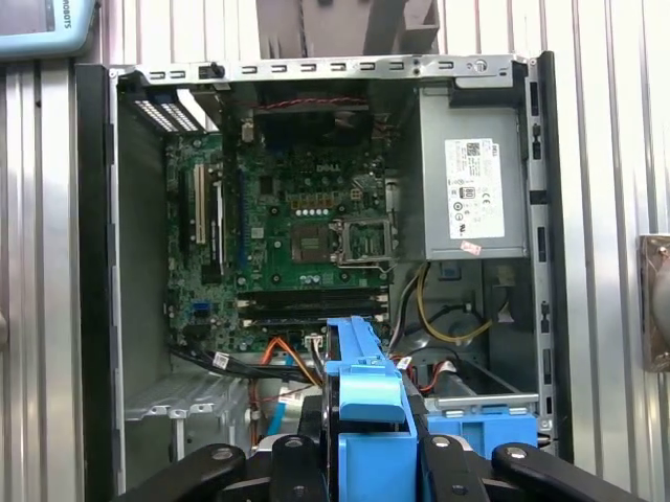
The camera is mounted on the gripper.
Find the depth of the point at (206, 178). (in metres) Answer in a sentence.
Seen from the camera, the point at (206, 178) lies at a depth of 0.456m.
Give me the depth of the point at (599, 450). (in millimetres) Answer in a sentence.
The depth of the point at (599, 450) is 478mm.
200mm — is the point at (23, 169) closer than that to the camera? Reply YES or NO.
NO
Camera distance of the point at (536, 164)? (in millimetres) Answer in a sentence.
The range from the camera to the point at (536, 164) is 313mm.
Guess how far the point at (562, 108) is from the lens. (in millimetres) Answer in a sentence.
The point at (562, 108) appears at a camera distance of 487mm.
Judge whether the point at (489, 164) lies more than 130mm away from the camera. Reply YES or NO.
YES
